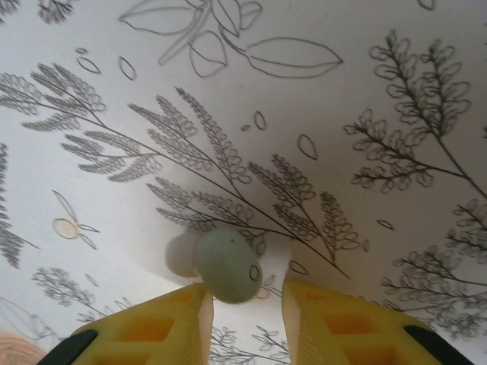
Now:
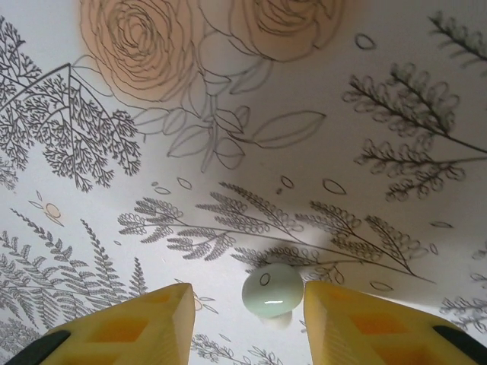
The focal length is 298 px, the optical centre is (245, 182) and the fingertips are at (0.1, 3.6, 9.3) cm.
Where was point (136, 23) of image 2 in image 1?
out of view
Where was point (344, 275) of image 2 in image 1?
[267, 246]
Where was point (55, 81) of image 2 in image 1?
out of view
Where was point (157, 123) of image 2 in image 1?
out of view
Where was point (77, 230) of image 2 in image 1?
out of view
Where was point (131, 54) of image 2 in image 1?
out of view
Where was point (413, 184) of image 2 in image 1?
[384, 175]
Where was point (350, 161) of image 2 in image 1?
[339, 126]
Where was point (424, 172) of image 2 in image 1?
[400, 166]
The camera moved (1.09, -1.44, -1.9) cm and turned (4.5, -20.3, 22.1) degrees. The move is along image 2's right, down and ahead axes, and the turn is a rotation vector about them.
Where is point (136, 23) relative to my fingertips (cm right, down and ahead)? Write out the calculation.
Same point in image 1: out of view, so can't triangulate
Depth by eye ≈ 8.1 cm
Right of the camera = (x − centre x) × depth ÷ focal length = (136 − 245) × 8.1 ÷ 298 = -3.0 cm
Down from the camera = (y − centre y) × depth ÷ focal length = (23 − 182) × 8.1 ÷ 298 = -4.3 cm
From the fingertips = (right, down, depth) − fingertips = (-3.0, -4.3, 8.1) − (0.1, 3.6, 9.3) = (-3.1, -7.9, -1.2) cm
Is that point where the fingertips would close? no
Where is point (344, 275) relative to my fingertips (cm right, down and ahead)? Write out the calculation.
Same point in image 1: (267, 246)
Lens distortion: small
Without the rotation = (267, 246) rotated by (-4.5, 20.3, -22.1) degrees = (412, 242)
Parallax in x = 412 − 344 = 68 px
Pixels from centre = 412 − 245 = 167 px
Depth = (focal length × move right − pixels from centre × move ahead) ÷ parallax = (298 × 1.09 − 167 × (-1.9)) ÷ 68 = (324.82 − (-317.3)) ÷ 68 = 642.12 ÷ 68 = 9.4 cm
Right of the camera = (x − centre x) × depth ÷ focal length = (344 − 245) × 9.4 ÷ 298 = 3.1 cm
Down from the camera = (y − centre y) × depth ÷ focal length = (275 − 182) × 9.4 ÷ 298 = 2.9 cm
From the fingertips = (right, down, depth) − fingertips = (3.1, 2.9, 9.4) − (0.1, 3.6, 9.3) = (3.0, -0.7, 0.1) cm
Is that point where the fingertips would close? maybe
